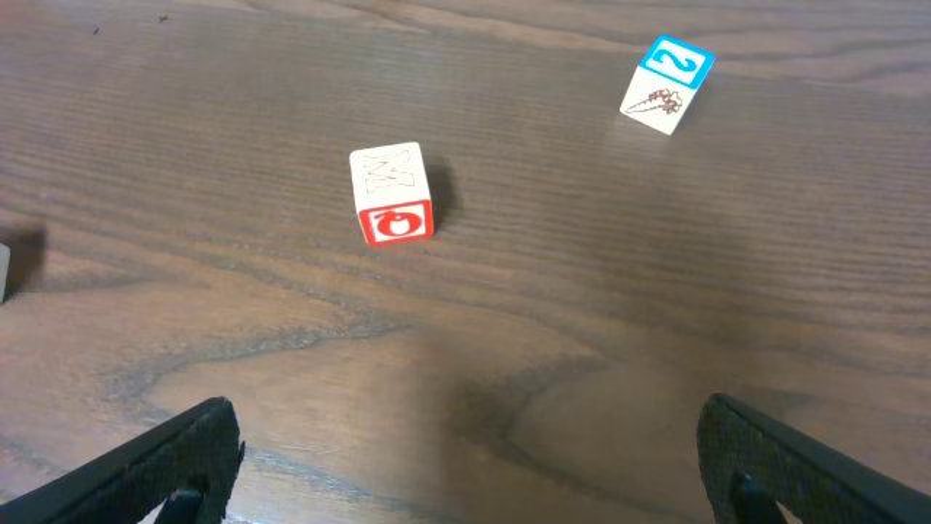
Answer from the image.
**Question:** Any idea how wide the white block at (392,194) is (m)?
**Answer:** 0.031 m

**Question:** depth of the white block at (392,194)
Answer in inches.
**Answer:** 7.4 in

